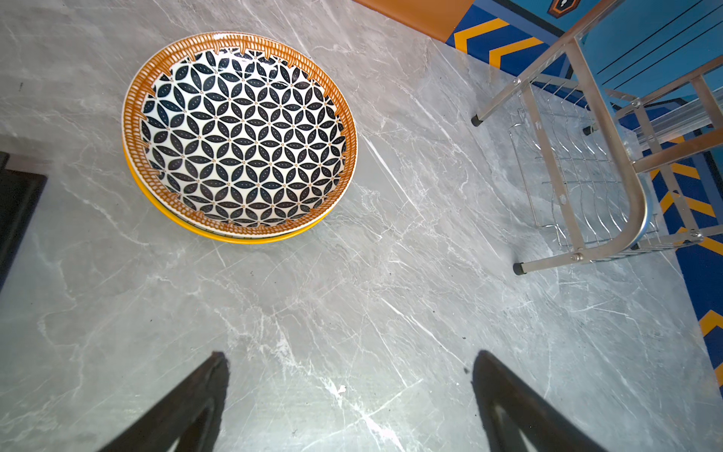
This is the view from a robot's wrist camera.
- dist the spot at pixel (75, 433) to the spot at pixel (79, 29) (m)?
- Around 0.340 m.
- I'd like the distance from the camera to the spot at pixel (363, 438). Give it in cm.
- Roughly 24.0 cm.
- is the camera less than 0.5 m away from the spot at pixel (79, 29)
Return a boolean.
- true
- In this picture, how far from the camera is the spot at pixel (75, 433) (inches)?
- 7.1 in from the camera.
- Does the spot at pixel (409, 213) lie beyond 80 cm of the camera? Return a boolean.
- false
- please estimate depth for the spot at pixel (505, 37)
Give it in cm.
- 46.6 cm from the camera.
